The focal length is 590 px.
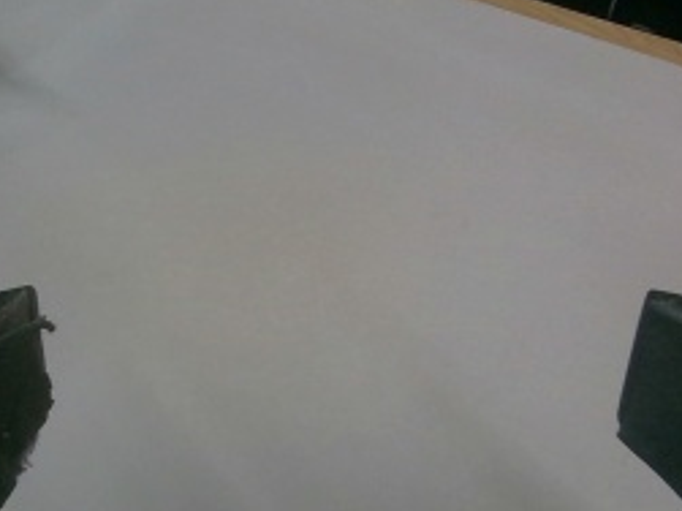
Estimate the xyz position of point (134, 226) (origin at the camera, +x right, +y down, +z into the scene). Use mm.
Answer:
(-94, -13, 259)

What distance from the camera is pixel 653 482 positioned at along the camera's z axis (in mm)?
188

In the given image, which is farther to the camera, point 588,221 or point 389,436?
point 588,221

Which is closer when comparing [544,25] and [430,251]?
[430,251]

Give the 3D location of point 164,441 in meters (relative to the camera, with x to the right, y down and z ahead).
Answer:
(-0.056, 0.060, 0.182)

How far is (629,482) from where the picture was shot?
187mm

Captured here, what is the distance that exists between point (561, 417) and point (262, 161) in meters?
0.185

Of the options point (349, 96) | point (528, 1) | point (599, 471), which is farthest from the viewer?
point (528, 1)

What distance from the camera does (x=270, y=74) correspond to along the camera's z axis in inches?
15.06

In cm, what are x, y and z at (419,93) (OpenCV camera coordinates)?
(4.7, -9.9, 37.4)

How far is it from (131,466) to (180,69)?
0.283m

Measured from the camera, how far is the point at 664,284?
258 millimetres

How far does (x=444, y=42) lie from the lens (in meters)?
0.435

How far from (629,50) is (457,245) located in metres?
0.268

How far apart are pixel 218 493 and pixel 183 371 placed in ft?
0.158

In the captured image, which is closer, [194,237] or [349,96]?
[194,237]

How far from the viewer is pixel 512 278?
254mm

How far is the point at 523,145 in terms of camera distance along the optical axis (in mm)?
335

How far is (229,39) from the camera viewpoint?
42.0cm

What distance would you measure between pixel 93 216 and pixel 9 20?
0.876 ft

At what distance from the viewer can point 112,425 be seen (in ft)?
0.603

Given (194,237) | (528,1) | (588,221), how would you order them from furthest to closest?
(528,1)
(588,221)
(194,237)

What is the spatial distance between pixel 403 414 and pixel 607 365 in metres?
0.079
